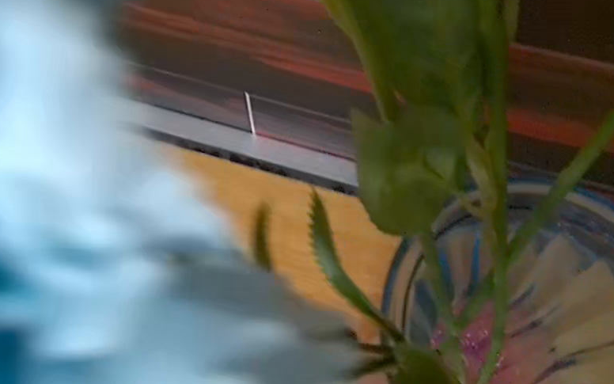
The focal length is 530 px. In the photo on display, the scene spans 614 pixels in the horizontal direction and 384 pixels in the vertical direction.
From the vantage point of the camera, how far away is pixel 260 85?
0.39 m

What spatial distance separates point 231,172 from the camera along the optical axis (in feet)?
1.40

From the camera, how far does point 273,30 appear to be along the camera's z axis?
33.5cm

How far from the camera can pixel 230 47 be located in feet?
1.18
